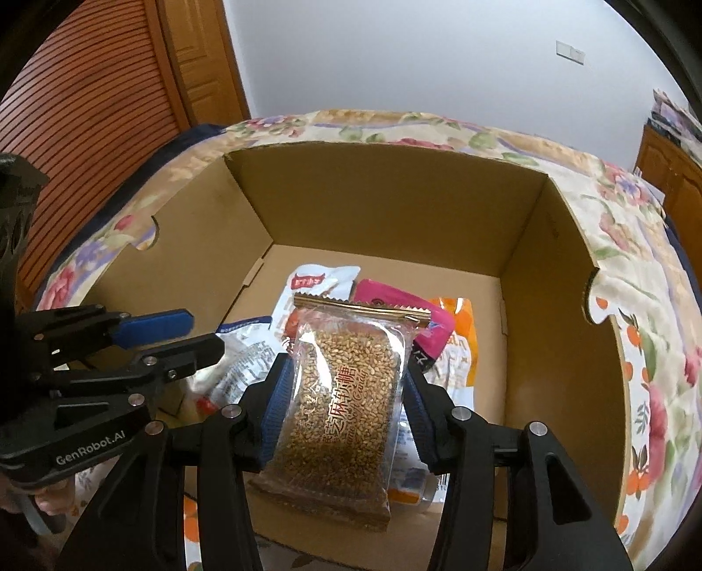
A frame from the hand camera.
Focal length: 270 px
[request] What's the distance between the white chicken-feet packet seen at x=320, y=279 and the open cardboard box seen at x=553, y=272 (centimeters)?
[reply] 19.8 cm
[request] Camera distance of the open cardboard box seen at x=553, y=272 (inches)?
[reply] 5.6 in
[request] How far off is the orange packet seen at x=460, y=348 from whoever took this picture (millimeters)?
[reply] 192 mm
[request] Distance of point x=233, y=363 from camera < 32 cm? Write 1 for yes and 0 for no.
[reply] 1
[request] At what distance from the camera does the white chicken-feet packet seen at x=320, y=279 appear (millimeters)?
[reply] 254 mm
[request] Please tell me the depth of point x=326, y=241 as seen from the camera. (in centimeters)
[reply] 29.2 cm
